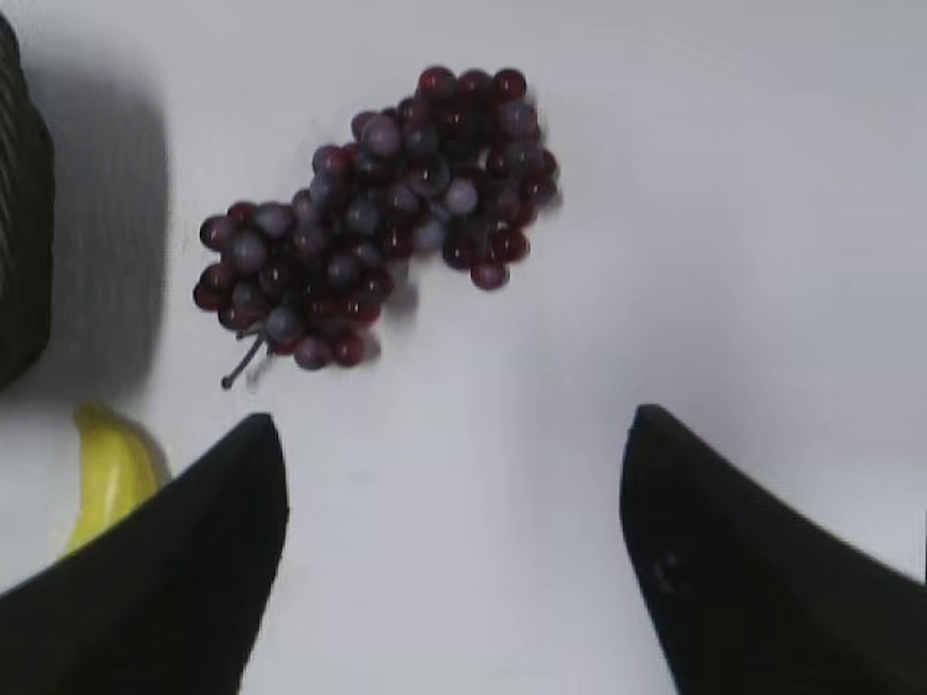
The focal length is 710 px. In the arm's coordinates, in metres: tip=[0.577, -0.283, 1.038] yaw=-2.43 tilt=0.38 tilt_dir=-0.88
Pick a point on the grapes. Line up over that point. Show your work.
Grapes: pixel (380, 210)
Where the gripper would land: (447, 352)
Error right in the picture ~ -0.029 m
Error up in the picture ~ 0.065 m
Picture right, in the arm's axes = (cos(yaw), sin(yaw)) = (cos(-2.43), sin(-2.43)) = (-0.757, -0.653)
Picture up, in the arm's axes = (-sin(yaw), cos(yaw)) = (0.653, -0.757)
Move = error right * picture right + error up * picture up = -0.029 * (-0.757, -0.653) + 0.065 * (0.653, -0.757) = (0.064, -0.030) m
Goal = tip + move = (0.577, -0.283) + (0.064, -0.030) = (0.641, -0.313) m
Distance to move = sqrt(0.064**2 + (-0.030)**2) = 0.071 m
Lined up before the move (within 0.02 m)? 0.071 >= 0.02, so no
